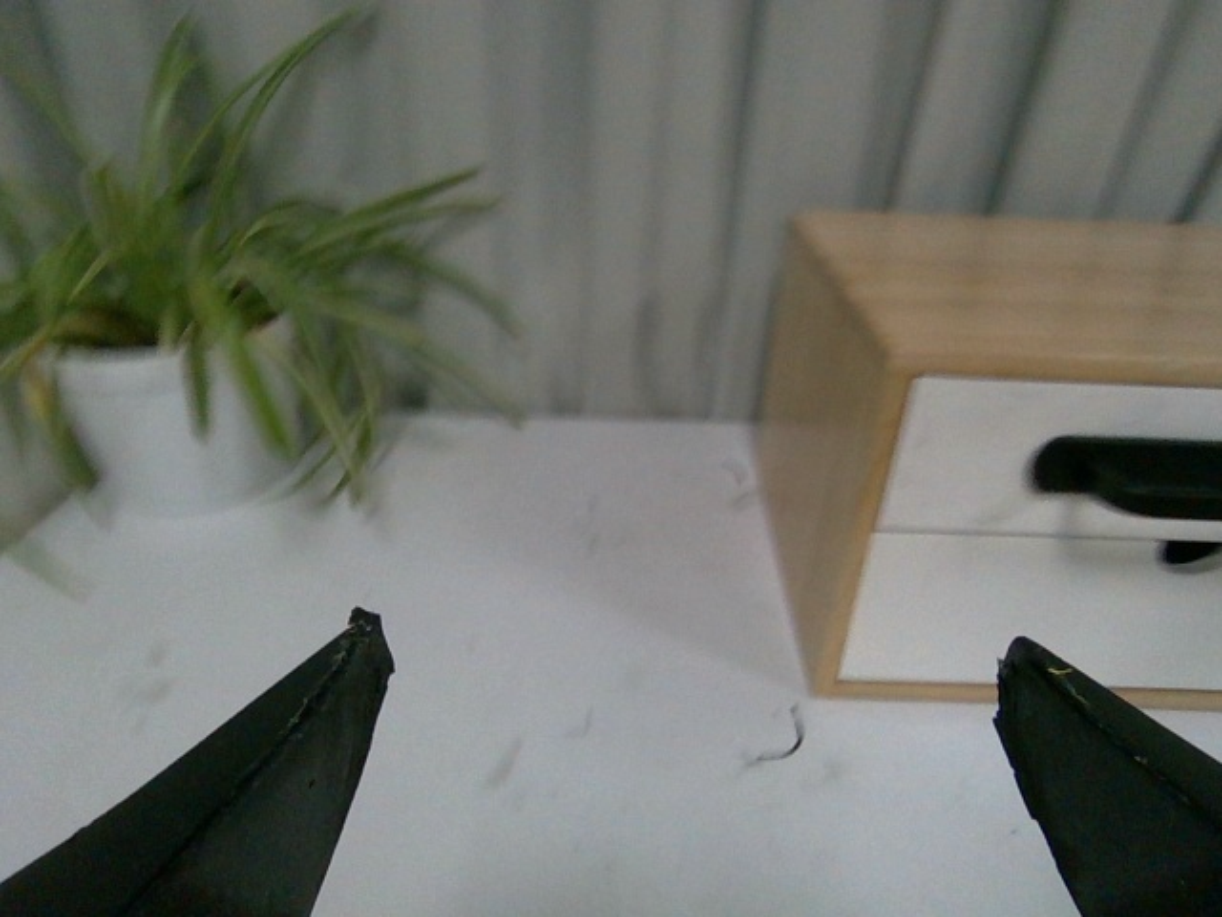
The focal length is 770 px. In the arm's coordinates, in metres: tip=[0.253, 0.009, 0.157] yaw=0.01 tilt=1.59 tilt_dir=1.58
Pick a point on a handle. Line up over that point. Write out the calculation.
Handle: at (1127, 472)
Spot straight below the gripper: below the picture
Error right in the picture: about 0.216 m
Error up in the picture: about 0.204 m
Picture right, in the arm's axes = (cos(yaw), sin(yaw)) = (cos(0.01), sin(0.01)) = (1.000, 0.010)
Picture up, in the arm's axes = (-sin(yaw), cos(yaw)) = (-0.010, 1.000)
Move = error right * picture right + error up * picture up = 0.216 * (1.000, 0.010) + 0.204 * (-0.010, 1.000) = (0.214, 0.206) m
Target = tip + move = (0.253, 0.009) + (0.214, 0.206) = (0.467, 0.215) m
Length of the move = sqrt(0.214^2 + 0.206^2) = 0.297 m
Lined up before moving (within 0.02 m)? 0.297 >= 0.02, so no
